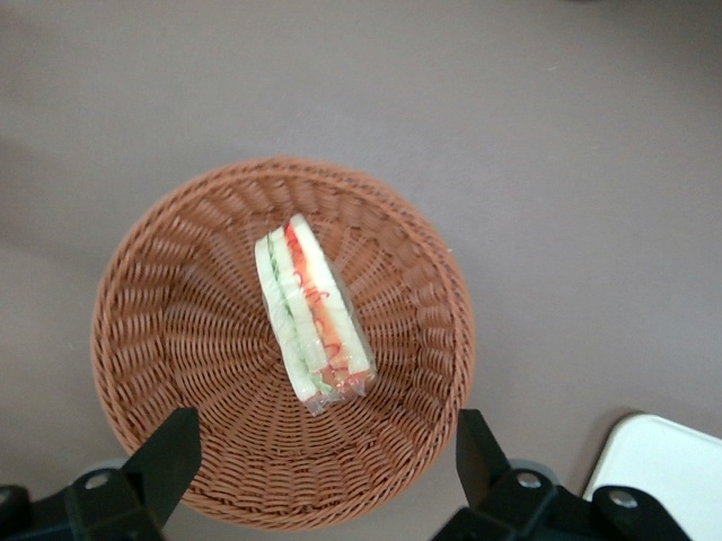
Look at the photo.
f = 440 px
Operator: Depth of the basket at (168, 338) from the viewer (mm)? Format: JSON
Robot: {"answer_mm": 373}
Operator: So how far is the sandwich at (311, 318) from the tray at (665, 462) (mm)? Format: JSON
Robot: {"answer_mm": 381}
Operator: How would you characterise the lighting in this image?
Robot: Soft and somewhat dim
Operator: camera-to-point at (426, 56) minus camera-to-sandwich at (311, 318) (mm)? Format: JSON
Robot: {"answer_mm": 92}
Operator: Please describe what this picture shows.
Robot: A wrapped sandwich lies in a round brown woven basket on a grey surface, with black gripper fingers at the bottom edge and part of a white object at the lower right.
